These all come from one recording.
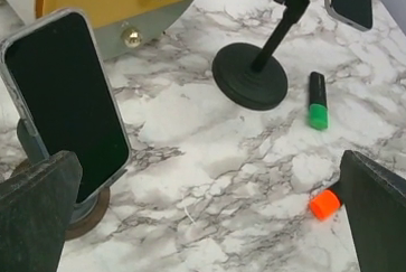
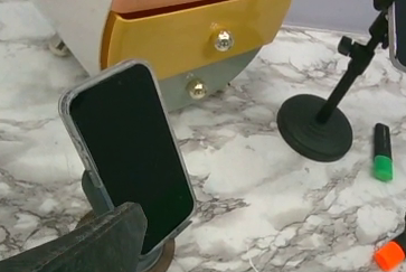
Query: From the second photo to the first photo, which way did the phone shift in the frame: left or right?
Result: left
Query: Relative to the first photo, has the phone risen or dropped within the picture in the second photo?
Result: dropped
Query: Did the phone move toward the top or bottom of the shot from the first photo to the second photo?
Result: bottom
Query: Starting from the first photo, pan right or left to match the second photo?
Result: left
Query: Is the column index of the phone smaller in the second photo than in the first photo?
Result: no
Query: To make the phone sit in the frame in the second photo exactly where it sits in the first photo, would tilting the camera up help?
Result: no
